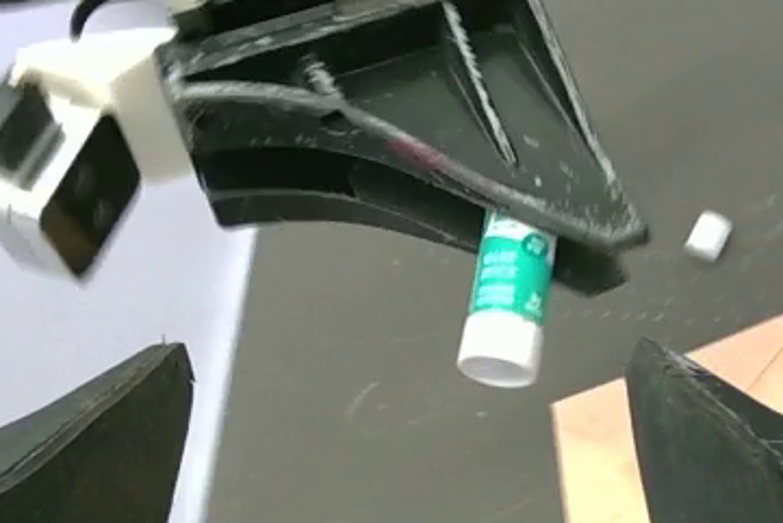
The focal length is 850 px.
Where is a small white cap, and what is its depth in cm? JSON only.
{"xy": [502, 343], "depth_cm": 20.2}
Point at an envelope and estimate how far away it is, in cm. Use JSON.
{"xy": [766, 359], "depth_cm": 45.7}
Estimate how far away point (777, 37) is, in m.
0.547
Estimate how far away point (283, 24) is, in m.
0.219
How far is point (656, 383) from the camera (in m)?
0.128
